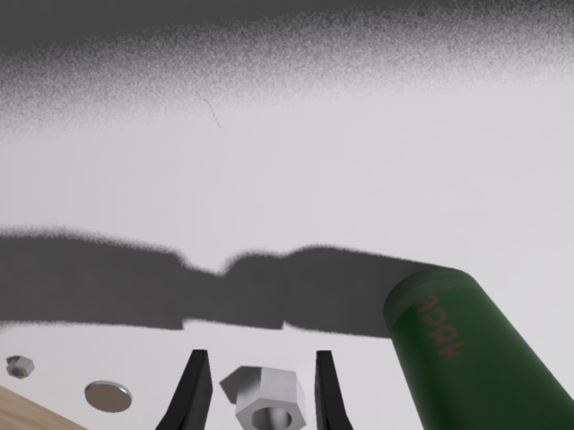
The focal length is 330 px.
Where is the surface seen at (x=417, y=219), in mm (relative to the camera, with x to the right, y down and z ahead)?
(53, 2, 134)

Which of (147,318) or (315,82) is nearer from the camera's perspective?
(315,82)

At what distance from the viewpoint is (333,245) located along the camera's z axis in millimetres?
140

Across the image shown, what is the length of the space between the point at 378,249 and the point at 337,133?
2.10 inches

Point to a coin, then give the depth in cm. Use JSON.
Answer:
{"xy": [108, 397], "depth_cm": 18.1}

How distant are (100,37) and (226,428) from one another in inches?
8.17

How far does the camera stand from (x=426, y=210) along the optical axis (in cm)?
13.2

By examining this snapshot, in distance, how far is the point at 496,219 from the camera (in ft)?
0.440

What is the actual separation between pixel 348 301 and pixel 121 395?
0.135 metres

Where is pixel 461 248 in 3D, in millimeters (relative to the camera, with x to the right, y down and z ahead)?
(74, 14, 140)

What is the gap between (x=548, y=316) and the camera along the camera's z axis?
0.158 meters

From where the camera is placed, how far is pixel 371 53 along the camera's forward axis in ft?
0.349

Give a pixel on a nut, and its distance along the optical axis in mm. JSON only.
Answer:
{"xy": [20, 367], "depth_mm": 165}

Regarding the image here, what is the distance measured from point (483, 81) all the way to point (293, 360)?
14.8cm

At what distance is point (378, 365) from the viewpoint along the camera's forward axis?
17.4 centimetres

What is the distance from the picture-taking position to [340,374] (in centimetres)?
17.6

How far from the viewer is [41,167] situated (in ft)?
0.404

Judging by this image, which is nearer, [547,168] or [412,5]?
[412,5]

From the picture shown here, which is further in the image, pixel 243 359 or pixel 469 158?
pixel 243 359
